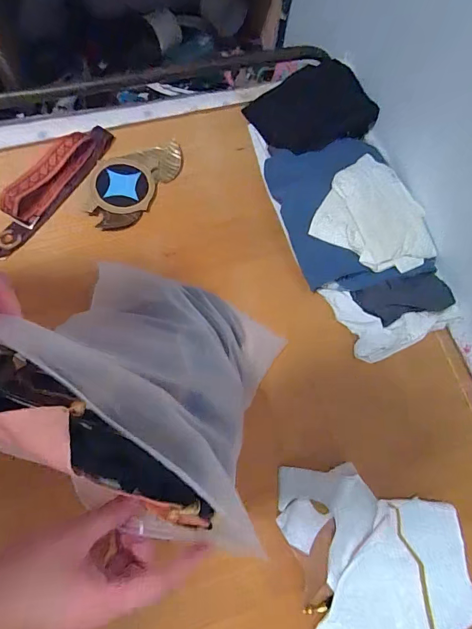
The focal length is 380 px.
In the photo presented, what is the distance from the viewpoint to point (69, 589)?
0.799 feet

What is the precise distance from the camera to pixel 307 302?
0.653 metres

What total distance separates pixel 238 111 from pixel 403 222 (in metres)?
0.395

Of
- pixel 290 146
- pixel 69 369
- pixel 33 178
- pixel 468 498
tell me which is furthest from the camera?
pixel 290 146

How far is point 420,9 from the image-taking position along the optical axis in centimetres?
120.0

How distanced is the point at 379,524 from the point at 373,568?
0.187ft

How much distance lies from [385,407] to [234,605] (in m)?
0.358

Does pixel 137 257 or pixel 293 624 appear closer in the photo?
pixel 293 624

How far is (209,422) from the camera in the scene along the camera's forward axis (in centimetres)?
37.1

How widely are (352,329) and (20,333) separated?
495mm

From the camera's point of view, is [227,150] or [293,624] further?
[227,150]

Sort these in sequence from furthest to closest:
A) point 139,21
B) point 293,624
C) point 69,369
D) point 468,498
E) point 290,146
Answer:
point 139,21
point 290,146
point 468,498
point 293,624
point 69,369

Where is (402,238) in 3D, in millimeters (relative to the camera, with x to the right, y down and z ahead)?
(281, -128, 649)

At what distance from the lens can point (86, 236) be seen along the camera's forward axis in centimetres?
66.2

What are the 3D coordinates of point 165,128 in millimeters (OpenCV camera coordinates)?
(-137, -364, 749)

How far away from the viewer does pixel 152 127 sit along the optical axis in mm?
751

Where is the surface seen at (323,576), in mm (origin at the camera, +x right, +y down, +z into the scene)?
(119, 354, 518)

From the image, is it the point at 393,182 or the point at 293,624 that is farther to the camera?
the point at 393,182

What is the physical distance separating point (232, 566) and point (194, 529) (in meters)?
0.267

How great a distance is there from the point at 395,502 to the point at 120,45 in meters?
1.382

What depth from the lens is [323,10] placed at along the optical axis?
3.803 feet

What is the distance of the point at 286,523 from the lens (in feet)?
1.697

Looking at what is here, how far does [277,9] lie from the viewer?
1038 millimetres
